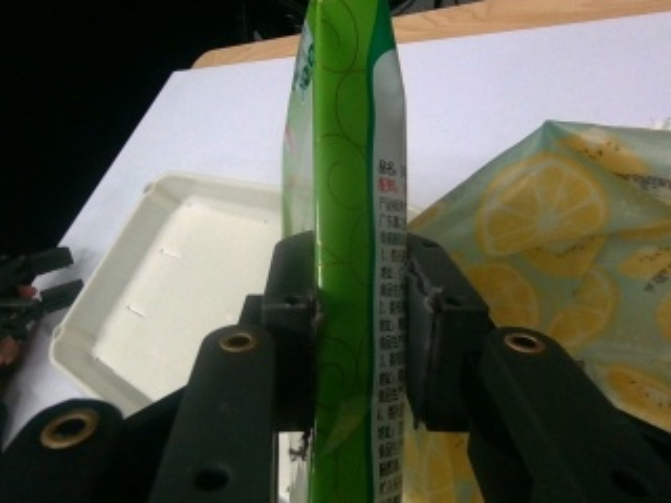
Distance from camera: which is greater, the point at 632,181 or the point at 602,363?
The point at 602,363.

Give the depth of the point at 651,200 relative to the camera.
167 mm.

How far is the point at 495,24 away from the point at 651,200?
301 mm.

